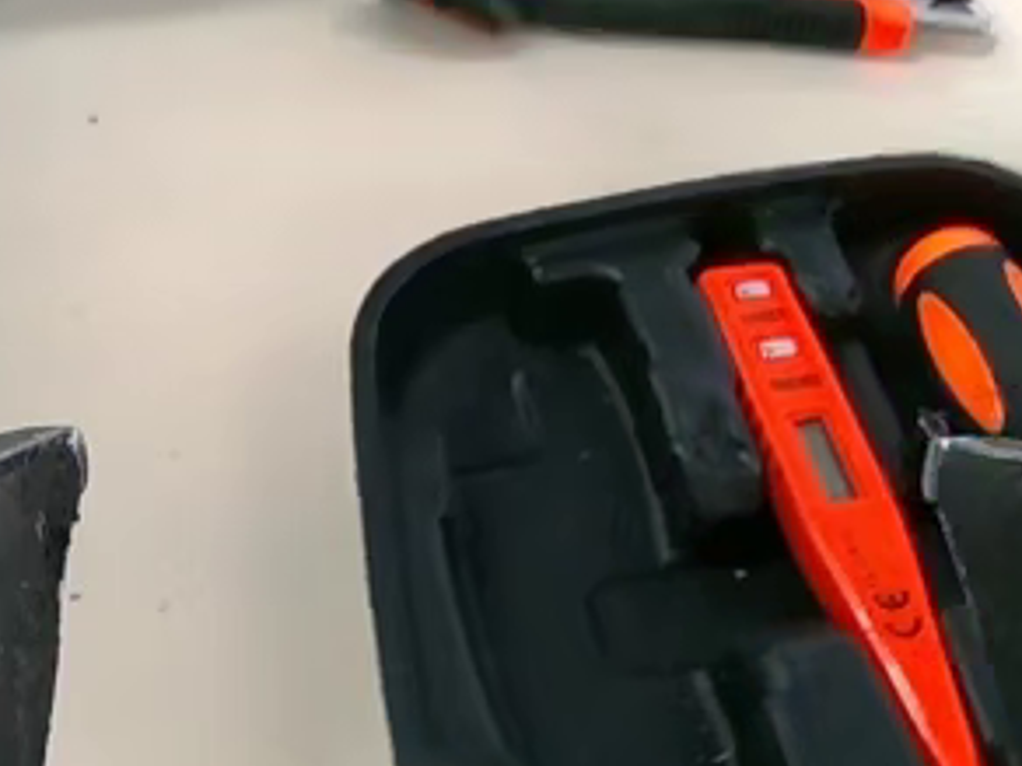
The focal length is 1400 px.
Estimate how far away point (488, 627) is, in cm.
21.6
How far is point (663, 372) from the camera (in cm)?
23.3
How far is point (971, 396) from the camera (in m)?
0.231
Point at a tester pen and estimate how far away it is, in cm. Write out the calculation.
Position in the image: (834, 533)
Edges: (796, 562), (906, 508)
Apparent span = sqrt((906 - 796)**2 + (562 - 508)**2) = 123 px
Actual span ~ 1.9 cm
Distance = focal length * actual span / apparent span = 1400 * 1.9 / 123 = 21.6 cm
